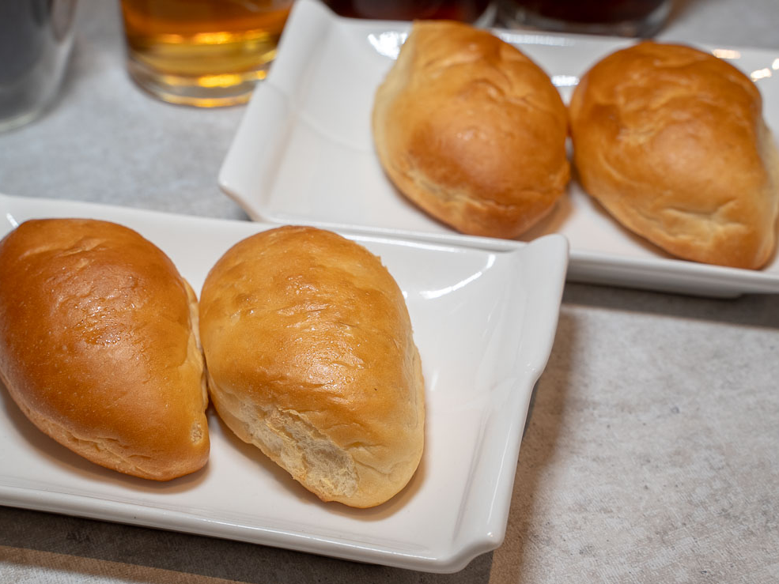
Q1. Compare the depth of the glossy bread crust seen at (99,344) and the point at (630,411). Which is farther?
A1. The point at (630,411)

Q2. What's the z-distance of the golden brown bread roll seen at (316,361) from the camera?
A2. Around 33.8 cm

Q3. Could you estimate how far the point at (555,172) is from the camera?
A3. Around 43.7 cm

Q4. the depth at the point at (694,377)?
A4. Around 41.3 cm

Q5. Checking: how far is the point at (627,465) from my camera right now?
A5. Around 38.5 cm

Q6. how far away is the golden brown bread roll seen at (316,361) from the glossy bread crust seen at (99,344)
A6. Around 6.3 cm

Q7. What is the distance between the point at (694,377) and the point at (630,411), measured point to point?
A7. Around 3.0 cm

